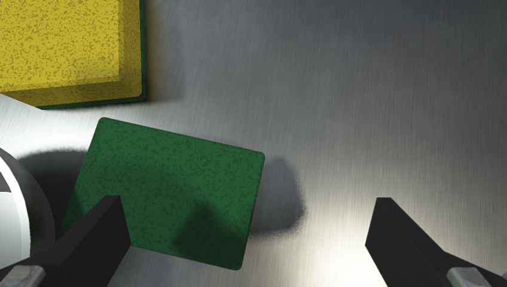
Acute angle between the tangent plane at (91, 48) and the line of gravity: 90°
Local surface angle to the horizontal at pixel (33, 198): 79°
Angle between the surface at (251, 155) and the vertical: 90°
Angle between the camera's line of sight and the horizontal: 79°
